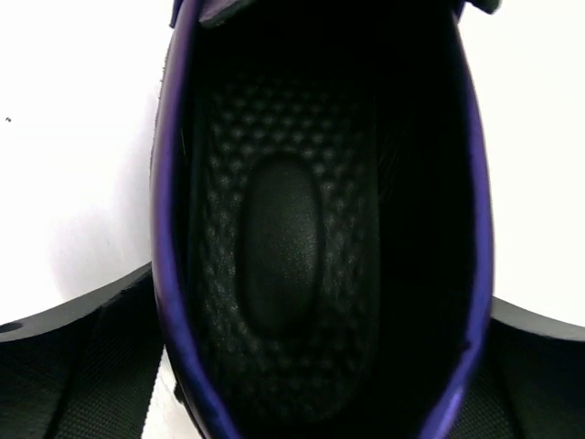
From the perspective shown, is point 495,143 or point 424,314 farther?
point 495,143

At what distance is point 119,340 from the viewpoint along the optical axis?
80 millimetres

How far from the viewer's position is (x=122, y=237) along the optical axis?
0.157m

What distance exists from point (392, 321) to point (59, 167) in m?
0.151

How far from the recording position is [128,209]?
0.158 m

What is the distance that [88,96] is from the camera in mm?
159

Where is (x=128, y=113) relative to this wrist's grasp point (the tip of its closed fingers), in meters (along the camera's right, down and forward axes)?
(-0.071, -0.067, 0.012)

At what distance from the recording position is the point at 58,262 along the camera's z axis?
6.04 inches

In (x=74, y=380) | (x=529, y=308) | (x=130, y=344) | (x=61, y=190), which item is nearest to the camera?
(x=74, y=380)

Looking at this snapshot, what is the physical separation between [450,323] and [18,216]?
0.563 ft

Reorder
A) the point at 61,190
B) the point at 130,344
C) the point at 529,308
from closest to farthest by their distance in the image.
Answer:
the point at 130,344 → the point at 61,190 → the point at 529,308

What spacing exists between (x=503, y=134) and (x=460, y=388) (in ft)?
0.501

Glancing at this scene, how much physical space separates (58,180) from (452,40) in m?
0.160

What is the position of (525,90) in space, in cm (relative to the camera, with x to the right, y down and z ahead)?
(12.1, -6.9, 18.5)

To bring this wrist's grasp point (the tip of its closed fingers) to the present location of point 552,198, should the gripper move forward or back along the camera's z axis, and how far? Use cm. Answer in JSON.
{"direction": "forward", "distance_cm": 3.4}

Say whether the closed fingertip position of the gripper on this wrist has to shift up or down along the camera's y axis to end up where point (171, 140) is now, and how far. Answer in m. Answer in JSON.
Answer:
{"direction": "up", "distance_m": 0.036}

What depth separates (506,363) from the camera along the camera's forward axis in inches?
2.37

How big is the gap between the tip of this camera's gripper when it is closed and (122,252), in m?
0.072

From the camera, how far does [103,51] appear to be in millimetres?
161

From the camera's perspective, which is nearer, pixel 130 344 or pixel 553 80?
pixel 130 344

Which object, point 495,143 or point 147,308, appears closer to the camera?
point 147,308

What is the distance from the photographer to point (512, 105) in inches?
7.24

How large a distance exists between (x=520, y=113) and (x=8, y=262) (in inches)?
9.93

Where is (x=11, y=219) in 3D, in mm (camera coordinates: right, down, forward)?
(-121, -1, 152)

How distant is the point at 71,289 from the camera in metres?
0.153

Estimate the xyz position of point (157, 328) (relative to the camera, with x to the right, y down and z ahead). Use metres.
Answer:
(-0.038, 0.030, 0.101)
